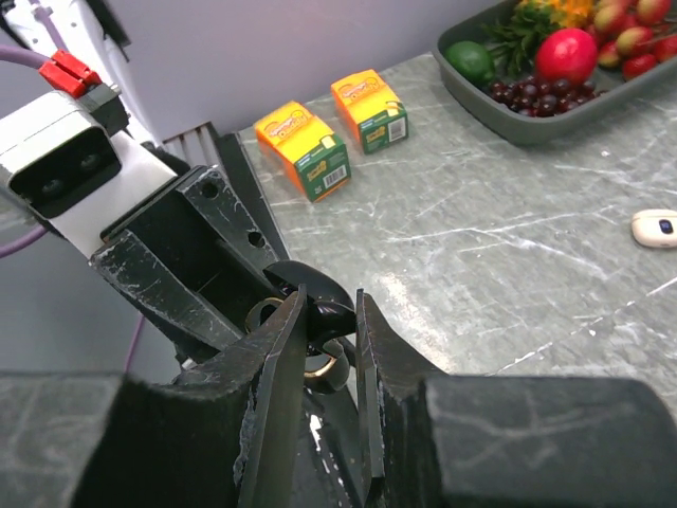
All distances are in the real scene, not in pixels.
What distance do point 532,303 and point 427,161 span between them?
9.51 inches

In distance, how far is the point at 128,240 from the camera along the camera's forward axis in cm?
18.5

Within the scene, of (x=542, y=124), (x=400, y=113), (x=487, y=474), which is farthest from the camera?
(x=400, y=113)

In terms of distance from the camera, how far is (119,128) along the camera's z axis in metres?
0.193

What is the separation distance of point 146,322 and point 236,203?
379 mm

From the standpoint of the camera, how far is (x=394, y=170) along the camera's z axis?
1.918 ft

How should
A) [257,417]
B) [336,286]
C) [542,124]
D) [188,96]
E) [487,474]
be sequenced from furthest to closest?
1. [188,96]
2. [542,124]
3. [336,286]
4. [257,417]
5. [487,474]

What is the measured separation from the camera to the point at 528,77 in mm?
614

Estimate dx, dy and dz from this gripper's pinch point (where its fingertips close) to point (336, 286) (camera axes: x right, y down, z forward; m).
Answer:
(0.001, -0.004, 0.025)

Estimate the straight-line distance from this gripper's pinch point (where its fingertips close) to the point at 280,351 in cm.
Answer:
5.7

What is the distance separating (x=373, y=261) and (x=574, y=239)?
0.786ft

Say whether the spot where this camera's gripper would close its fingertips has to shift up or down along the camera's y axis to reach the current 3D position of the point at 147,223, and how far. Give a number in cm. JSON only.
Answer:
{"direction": "up", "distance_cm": 3.2}

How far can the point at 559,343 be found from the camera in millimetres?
431

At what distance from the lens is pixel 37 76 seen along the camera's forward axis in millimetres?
513

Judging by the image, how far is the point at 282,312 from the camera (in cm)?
12.3

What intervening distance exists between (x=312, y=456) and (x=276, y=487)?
0.353 meters

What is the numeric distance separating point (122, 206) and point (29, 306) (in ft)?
1.579

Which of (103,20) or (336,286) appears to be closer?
(336,286)

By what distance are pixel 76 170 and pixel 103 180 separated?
0.017 m

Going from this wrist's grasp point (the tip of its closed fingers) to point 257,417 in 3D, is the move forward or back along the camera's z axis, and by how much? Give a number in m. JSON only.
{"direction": "back", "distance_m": 0.077}

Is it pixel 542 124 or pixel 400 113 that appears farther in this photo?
pixel 400 113

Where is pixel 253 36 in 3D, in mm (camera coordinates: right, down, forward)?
(-137, -317, 609)

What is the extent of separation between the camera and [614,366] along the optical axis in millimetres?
412

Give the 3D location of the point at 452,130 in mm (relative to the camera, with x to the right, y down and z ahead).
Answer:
(155, -177, 607)

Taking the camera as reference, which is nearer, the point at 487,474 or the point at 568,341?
the point at 487,474

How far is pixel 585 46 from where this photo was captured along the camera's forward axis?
55.2cm

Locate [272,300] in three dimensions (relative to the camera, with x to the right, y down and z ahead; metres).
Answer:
(-0.035, 0.023, 0.199)
